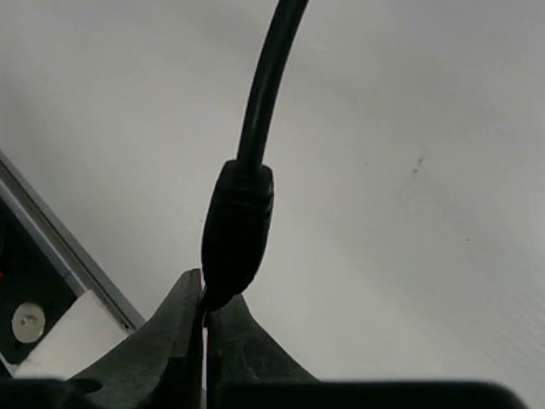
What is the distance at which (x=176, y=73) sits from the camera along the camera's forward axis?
0.399 meters

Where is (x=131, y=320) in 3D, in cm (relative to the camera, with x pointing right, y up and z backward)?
(-9.7, -8.0, -36.7)

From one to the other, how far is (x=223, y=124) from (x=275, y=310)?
0.434ft

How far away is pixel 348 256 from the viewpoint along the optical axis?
0.327 m

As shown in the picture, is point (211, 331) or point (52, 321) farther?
point (52, 321)

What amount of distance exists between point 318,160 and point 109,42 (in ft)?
0.676

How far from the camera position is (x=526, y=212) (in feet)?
0.993

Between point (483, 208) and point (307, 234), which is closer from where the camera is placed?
point (483, 208)

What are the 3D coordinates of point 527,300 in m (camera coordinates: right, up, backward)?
(0.132, -0.050, -0.292)

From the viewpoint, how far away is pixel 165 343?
0.091 m

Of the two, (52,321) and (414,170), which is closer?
(414,170)

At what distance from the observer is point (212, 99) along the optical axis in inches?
15.10

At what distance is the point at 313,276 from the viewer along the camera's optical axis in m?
0.331

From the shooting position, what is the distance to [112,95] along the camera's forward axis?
1.359ft

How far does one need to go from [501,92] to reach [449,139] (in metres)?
0.039

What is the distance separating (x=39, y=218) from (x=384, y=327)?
0.271m

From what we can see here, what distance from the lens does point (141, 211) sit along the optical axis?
15.01 inches

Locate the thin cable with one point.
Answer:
(284,43)
